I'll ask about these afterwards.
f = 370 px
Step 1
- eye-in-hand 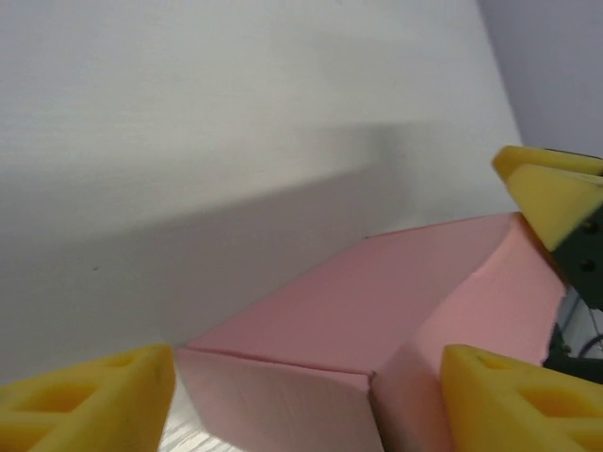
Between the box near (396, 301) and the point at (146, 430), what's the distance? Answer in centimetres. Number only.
7.8
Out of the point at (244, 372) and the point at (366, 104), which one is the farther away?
point at (366, 104)
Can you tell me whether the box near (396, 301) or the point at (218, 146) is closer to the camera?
box near (396, 301)
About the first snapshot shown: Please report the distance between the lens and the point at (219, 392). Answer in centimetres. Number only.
13.0
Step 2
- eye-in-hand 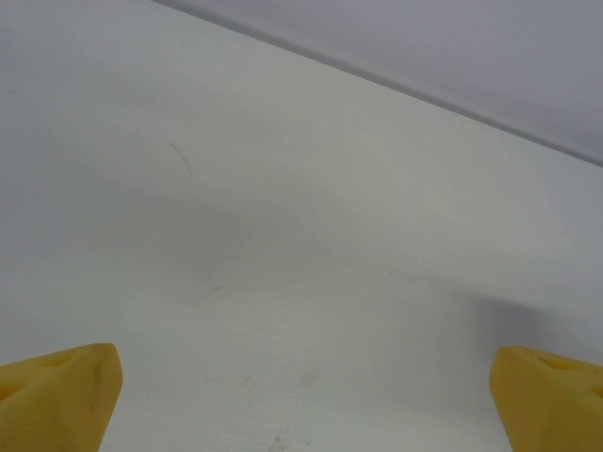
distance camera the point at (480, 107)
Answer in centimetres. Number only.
53.4
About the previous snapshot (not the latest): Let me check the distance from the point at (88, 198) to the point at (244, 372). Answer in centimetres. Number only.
9.0
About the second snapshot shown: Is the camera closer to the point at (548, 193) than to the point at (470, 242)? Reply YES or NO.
NO
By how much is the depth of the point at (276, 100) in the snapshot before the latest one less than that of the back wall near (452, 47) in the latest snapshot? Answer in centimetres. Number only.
24.0
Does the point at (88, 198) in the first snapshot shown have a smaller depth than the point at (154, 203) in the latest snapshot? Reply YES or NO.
YES
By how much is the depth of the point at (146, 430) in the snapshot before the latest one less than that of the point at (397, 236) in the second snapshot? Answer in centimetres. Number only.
29.7
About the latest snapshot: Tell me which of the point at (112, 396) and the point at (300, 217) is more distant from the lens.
point at (300, 217)
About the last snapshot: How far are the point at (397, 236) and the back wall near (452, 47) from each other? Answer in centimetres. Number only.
26.8
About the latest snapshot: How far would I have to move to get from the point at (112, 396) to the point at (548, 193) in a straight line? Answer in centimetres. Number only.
56.2
